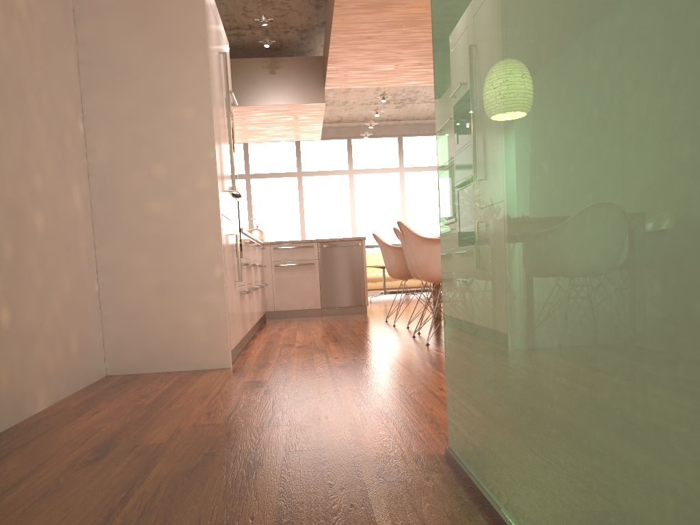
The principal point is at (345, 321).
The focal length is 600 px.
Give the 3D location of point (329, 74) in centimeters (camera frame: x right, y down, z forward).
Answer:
(-19, -286, 701)

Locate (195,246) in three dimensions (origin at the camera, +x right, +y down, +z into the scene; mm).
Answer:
(-868, -431, 3481)

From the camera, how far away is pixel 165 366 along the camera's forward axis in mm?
3527

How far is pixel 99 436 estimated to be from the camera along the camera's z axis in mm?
2147

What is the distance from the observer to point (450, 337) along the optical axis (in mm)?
1616

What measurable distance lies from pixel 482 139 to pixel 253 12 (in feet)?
20.7

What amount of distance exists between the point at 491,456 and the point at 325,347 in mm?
2974

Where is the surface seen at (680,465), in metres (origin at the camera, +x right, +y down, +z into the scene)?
(0.35, 0.15, 0.63)

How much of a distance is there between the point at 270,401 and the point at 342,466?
3.11ft

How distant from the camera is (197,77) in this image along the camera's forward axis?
11.2ft

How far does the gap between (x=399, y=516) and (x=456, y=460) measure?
1.08ft

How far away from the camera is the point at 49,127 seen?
2.91m

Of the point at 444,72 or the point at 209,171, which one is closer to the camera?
the point at 444,72

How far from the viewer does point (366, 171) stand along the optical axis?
473 inches

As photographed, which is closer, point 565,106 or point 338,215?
point 565,106

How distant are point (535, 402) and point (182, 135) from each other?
9.68 ft

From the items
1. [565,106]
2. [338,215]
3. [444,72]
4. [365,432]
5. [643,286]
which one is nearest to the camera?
[643,286]

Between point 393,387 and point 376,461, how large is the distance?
1037 mm

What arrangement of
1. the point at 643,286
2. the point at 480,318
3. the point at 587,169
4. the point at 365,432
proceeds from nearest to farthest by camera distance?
the point at 643,286, the point at 587,169, the point at 480,318, the point at 365,432

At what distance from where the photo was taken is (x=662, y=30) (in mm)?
619

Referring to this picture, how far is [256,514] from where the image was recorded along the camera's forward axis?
138 centimetres

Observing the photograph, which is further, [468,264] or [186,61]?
[186,61]

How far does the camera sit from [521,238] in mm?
1053
